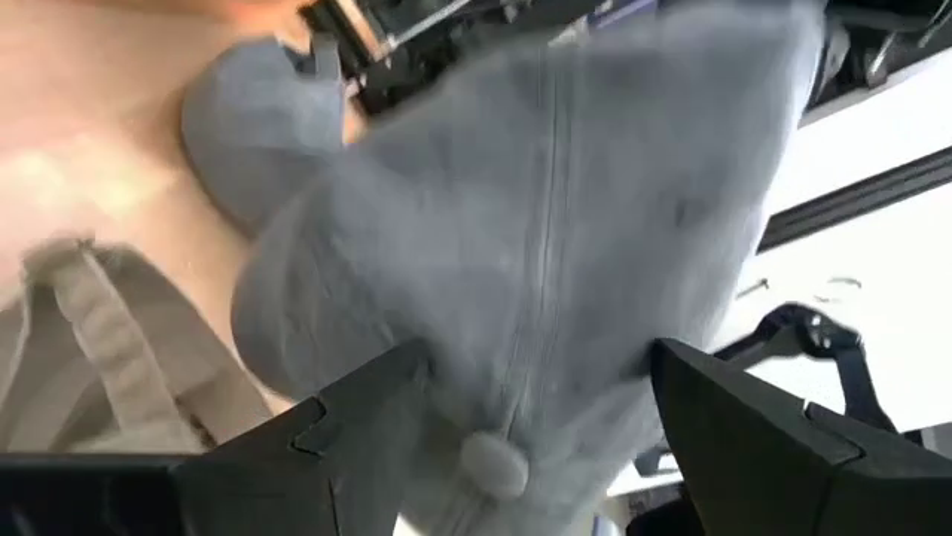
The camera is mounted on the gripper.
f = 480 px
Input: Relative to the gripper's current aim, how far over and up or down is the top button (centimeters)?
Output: Left: 1 cm, down: 2 cm
